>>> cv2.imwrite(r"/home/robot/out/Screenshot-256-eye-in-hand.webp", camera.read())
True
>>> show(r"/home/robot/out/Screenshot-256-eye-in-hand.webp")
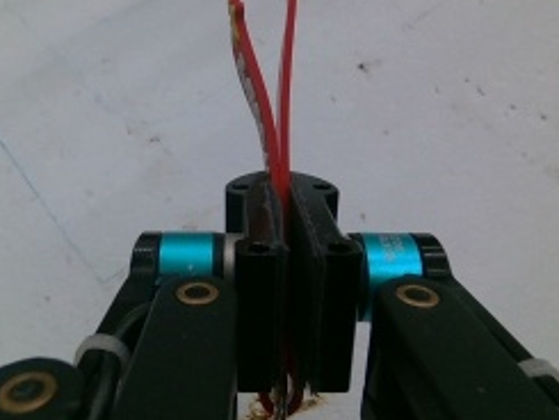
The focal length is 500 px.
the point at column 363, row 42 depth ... 10.7 inches.
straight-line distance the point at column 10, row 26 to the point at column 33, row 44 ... 1.0 inches.
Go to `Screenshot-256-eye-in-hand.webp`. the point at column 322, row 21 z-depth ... 11.0 inches.
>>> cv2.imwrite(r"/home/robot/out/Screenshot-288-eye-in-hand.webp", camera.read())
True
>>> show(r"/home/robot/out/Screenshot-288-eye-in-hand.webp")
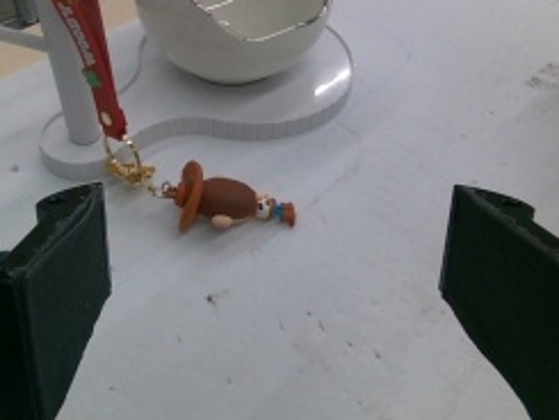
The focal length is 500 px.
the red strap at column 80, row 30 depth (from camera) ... 8.7 inches.
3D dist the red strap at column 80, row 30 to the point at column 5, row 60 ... 8.9 inches.
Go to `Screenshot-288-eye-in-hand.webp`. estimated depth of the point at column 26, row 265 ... 2.6 inches.
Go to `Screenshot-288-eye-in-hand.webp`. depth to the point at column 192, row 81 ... 13.9 inches.
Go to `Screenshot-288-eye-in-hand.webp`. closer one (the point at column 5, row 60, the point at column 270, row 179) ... The point at column 270, row 179.
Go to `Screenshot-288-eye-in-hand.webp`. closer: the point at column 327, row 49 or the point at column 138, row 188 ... The point at column 138, row 188.
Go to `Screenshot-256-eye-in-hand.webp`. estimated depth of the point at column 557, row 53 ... 10.5 inches.
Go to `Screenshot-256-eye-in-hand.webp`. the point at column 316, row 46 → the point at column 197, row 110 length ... 3.0 inches.
